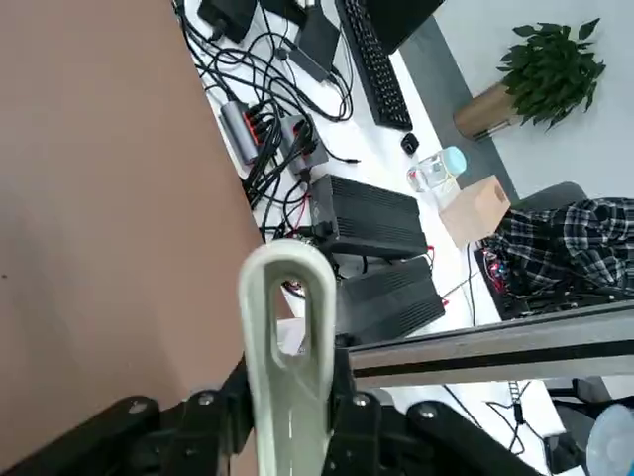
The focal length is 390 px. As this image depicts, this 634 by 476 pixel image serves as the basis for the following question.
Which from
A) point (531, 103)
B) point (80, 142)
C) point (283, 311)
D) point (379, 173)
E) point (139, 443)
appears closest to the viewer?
point (139, 443)

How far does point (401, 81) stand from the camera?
1.029m

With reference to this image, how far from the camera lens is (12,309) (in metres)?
0.352

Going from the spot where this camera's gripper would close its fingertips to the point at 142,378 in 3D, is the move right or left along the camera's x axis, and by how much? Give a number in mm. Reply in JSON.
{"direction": "left", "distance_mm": 178}

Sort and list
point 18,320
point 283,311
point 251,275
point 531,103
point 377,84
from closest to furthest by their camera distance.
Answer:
point 251,275 → point 18,320 → point 283,311 → point 377,84 → point 531,103

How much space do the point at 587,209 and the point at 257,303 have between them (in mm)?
1495

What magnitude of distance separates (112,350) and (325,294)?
347mm

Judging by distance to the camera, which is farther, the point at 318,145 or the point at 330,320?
the point at 318,145

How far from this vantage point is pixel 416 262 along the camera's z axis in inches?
28.04

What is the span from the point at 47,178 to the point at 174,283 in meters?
0.173

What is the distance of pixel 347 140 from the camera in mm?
785

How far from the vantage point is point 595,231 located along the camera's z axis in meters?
1.257

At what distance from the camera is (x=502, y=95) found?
2.772 m

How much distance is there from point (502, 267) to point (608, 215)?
0.551 m

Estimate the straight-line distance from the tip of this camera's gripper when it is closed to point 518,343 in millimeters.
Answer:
217

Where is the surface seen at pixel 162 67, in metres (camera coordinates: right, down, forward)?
(-0.223, -0.251, 0.546)

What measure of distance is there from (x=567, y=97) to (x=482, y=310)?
2407 mm

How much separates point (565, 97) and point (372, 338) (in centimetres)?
280.2

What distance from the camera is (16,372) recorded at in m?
0.340

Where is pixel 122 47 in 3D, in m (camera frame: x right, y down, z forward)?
(-0.265, -0.265, 0.514)

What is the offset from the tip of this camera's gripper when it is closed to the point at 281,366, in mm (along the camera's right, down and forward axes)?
(-7, 1, 6)

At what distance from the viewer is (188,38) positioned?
59.9 centimetres

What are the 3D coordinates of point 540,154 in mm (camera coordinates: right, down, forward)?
(1747, -704, 3007)

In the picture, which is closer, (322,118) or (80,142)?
(80,142)

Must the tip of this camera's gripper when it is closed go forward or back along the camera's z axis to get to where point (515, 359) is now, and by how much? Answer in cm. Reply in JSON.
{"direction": "forward", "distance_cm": 14.5}

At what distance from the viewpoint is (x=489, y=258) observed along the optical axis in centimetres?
99.9

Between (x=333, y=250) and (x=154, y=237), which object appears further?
(x=333, y=250)
